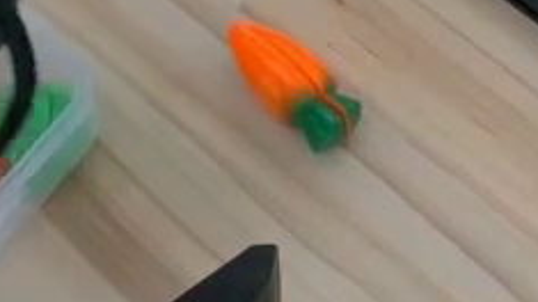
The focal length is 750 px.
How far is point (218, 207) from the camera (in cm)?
42.2
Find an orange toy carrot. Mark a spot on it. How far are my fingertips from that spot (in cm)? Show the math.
Where the fingertips would meet: at (430, 283), depth ≈ 10.9 cm
Orange toy carrot: at (289, 81), depth ≈ 40.5 cm
Forward = object depth - fingertip depth = 40.5 - 10.9 = 29.6 cm
Right of the fingertips ≈ -4.8 cm
Down from the fingertips ≈ -5.9 cm
Straight-line distance = √(forward² + right² + down²) = √(29.6² + (-4.8)² + (-5.9)²) = 30.6 cm
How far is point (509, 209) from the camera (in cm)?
41.0
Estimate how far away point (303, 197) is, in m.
0.420
